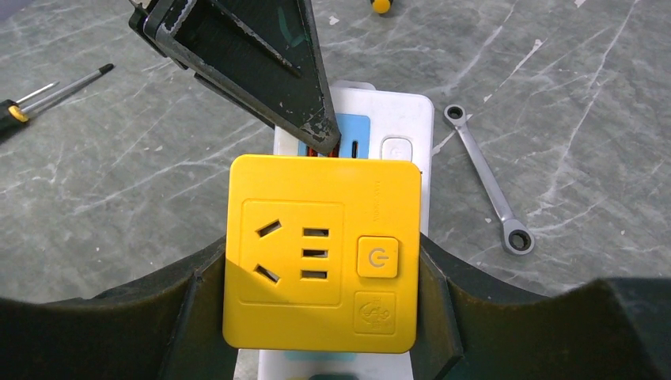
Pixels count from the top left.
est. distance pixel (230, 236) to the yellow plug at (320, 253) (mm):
27
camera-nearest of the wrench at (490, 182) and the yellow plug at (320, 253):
yellow plug
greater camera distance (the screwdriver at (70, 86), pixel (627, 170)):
screwdriver at (70, 86)
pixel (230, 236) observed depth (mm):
102
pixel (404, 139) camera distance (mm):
168
